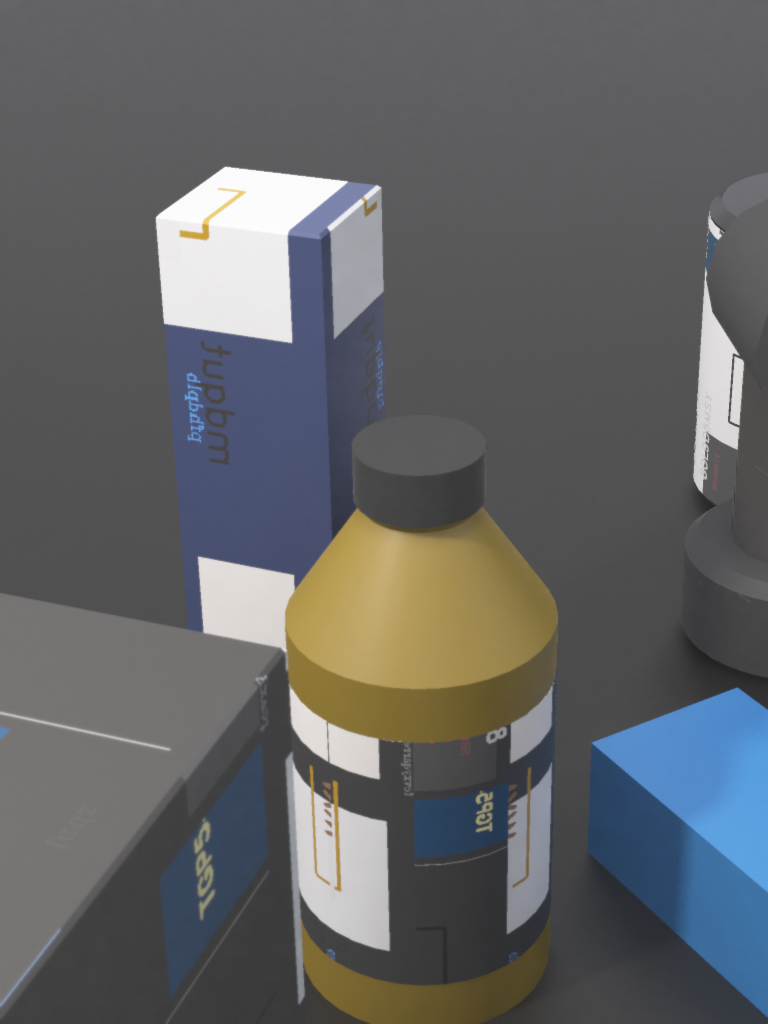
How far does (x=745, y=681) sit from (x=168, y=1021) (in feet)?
1.138

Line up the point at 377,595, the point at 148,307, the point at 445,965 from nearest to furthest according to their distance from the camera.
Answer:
1. the point at 377,595
2. the point at 445,965
3. the point at 148,307

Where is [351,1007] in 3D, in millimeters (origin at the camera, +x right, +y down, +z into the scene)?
(-8, 122, 493)

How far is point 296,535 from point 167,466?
26.7 cm

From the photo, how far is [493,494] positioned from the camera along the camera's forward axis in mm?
729

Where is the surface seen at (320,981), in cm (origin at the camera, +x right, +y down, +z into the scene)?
(-1.6, 11.7, 50.0)

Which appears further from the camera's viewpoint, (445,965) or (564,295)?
(564,295)

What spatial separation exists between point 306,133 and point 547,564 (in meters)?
0.479

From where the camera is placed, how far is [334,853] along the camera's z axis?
0.473 metres

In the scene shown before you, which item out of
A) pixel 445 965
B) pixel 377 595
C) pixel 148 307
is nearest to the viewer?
pixel 377 595

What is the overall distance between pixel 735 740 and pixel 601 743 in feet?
0.116

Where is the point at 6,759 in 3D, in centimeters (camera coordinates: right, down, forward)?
(-5.7, 3.7, 30.1)

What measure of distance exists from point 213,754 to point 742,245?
0.336m

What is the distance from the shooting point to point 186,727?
30.8 cm

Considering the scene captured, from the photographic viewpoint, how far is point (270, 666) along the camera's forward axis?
1.060 ft

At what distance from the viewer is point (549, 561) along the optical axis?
0.686m

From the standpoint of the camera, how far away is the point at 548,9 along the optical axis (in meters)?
1.310

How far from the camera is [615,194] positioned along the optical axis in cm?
100.2

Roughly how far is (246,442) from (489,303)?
0.412 metres

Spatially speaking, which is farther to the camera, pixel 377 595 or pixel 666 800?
pixel 666 800

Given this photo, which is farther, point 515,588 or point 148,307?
point 148,307

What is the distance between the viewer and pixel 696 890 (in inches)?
19.87

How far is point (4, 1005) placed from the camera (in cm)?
25.5
